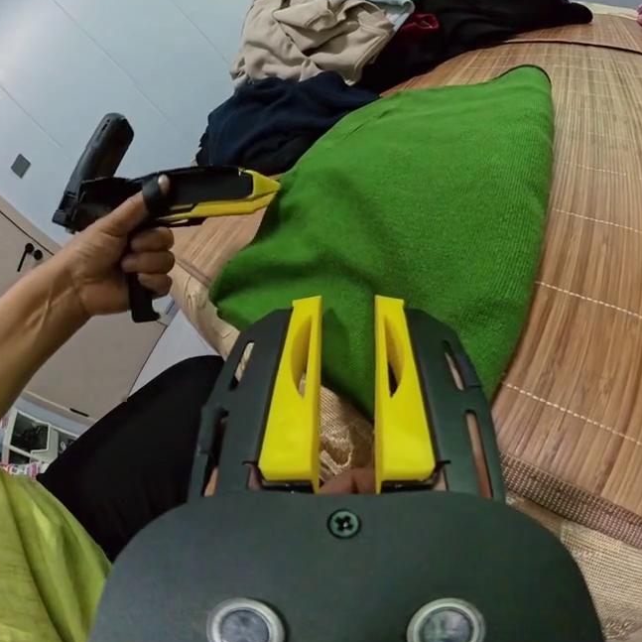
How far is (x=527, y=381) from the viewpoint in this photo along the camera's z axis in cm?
11.9

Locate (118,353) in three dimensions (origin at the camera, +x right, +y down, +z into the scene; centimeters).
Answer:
(-137.6, 22.4, 159.9)

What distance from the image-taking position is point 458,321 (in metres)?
0.128

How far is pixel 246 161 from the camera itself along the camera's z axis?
537 millimetres

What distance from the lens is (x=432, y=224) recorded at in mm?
153

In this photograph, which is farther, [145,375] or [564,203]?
[145,375]

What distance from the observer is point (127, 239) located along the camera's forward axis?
185 mm

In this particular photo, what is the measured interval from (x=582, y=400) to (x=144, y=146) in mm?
1946

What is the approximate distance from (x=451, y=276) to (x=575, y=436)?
10.8 centimetres

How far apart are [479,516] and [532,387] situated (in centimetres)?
11.0

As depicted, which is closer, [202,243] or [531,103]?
[531,103]

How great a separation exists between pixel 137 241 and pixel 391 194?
7.74 inches

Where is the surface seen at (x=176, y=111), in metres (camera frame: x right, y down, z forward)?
(-0.909, -1.231, 1.256)

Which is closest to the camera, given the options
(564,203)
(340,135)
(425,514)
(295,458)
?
(425,514)

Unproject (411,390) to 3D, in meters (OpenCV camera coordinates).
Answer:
(0.026, 0.021, 0.077)

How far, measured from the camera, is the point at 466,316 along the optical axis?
126 millimetres

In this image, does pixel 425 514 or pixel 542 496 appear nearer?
pixel 425 514

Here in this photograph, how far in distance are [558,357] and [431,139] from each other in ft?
0.622

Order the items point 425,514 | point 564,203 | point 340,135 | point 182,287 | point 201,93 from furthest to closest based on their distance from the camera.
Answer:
point 201,93 → point 182,287 → point 340,135 → point 564,203 → point 425,514

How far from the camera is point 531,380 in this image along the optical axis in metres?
0.118

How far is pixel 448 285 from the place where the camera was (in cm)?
13.7

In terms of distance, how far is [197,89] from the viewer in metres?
1.265

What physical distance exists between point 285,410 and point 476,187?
0.553ft
